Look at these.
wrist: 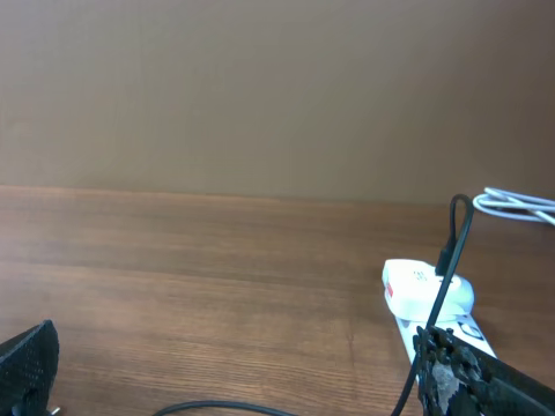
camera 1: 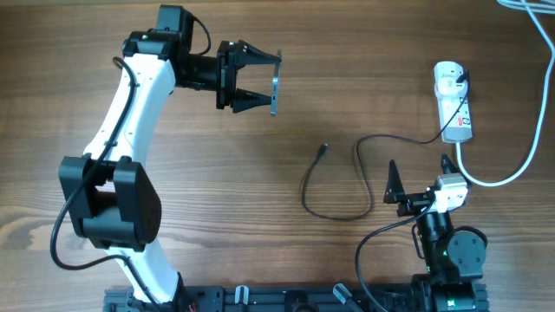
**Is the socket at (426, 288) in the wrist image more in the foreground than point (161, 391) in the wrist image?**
no

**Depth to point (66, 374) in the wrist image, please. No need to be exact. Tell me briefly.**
11 inches from the camera.

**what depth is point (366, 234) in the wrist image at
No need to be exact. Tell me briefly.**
It's roughly 21 inches from the lens.

